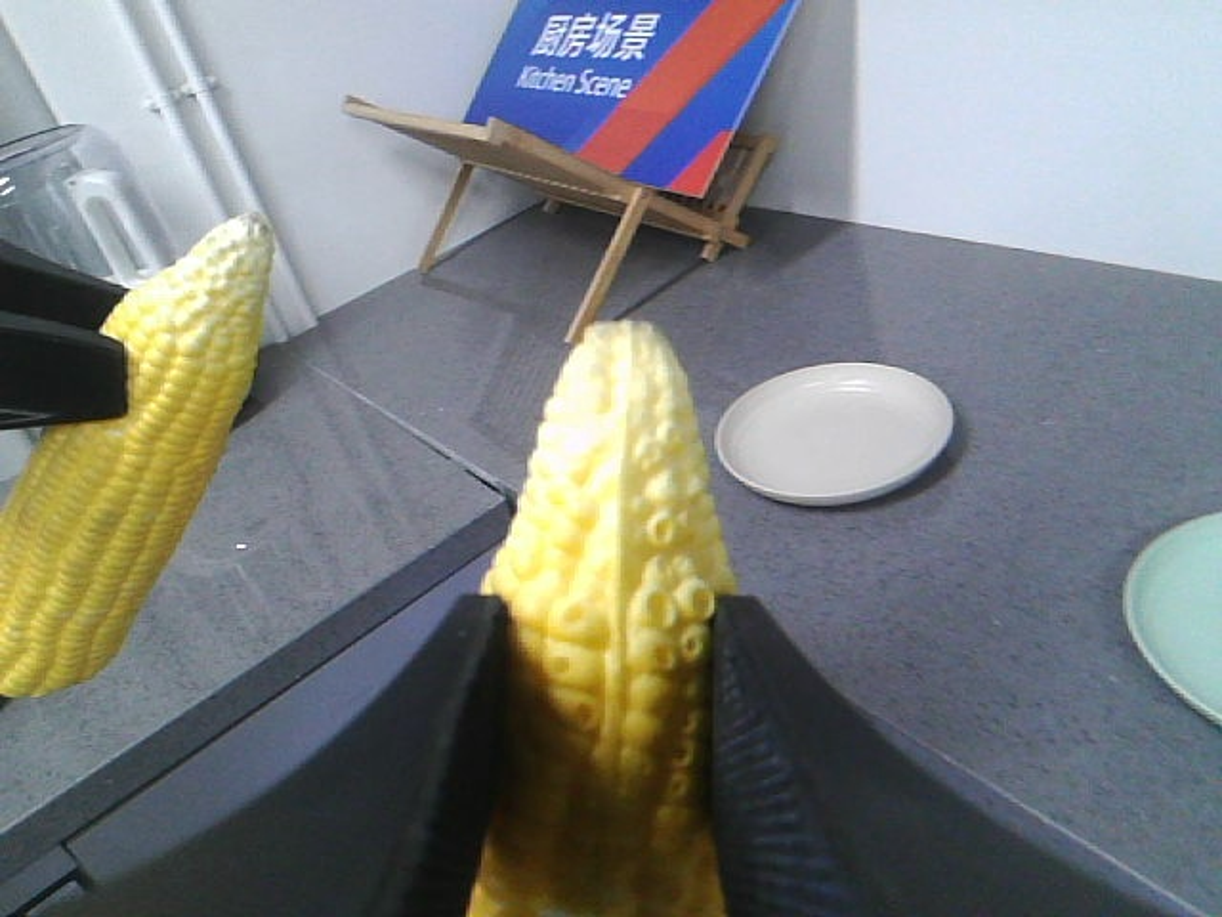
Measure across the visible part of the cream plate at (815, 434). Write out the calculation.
True size ≈ 19.8 cm
Endpoints: (716, 434), (949, 434)
Apparent size = 949 - 716 = 233 px
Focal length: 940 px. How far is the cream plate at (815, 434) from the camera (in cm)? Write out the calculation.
Depth = focal length · true size / apparent size = 940 · 19.8 / 233 = 79.9 cm
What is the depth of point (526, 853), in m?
0.11
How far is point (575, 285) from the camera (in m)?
1.27
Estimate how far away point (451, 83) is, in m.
1.42
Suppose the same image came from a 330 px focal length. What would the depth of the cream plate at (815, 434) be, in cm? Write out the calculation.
Depth = focal length · true size / apparent size = 330 · 19.8 / 233 = 28.0 cm
